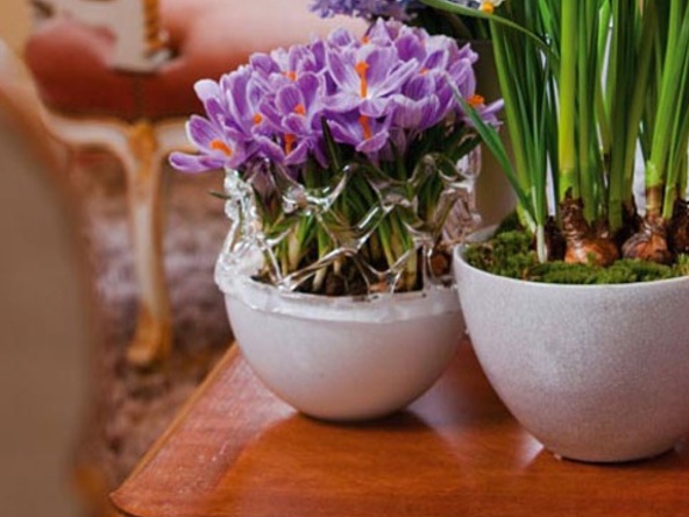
| the green moss depth | 2.11 m |
| the speckled white pot seen at (609, 354) range from camera | 2.07 m |
| more remote of point (385, 370) and the chair leg seen at (148, 248) | the chair leg seen at (148, 248) |
| distance camera to the chair seat cushion | 3.74 m |
